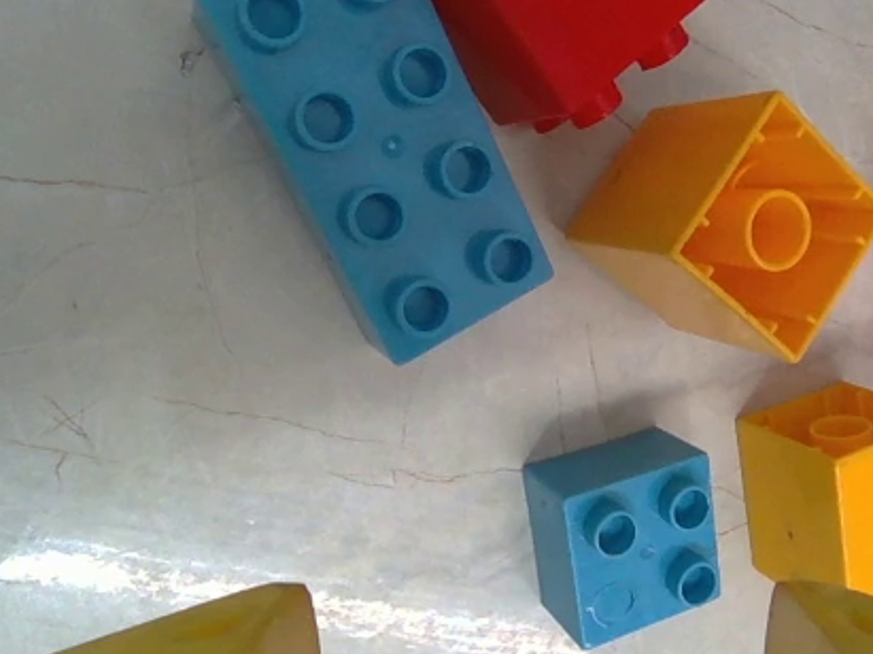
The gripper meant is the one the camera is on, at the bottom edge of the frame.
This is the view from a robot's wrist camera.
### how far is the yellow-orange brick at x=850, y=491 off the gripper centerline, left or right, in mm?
right by 61 millimetres

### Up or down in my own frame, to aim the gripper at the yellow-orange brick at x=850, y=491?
down

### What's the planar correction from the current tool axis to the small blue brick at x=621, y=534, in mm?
right by 16 millimetres and down by 33 millimetres

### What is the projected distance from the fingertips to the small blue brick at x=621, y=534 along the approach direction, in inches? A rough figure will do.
2 inches

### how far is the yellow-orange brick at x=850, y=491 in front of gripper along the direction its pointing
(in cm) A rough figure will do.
6 centimetres

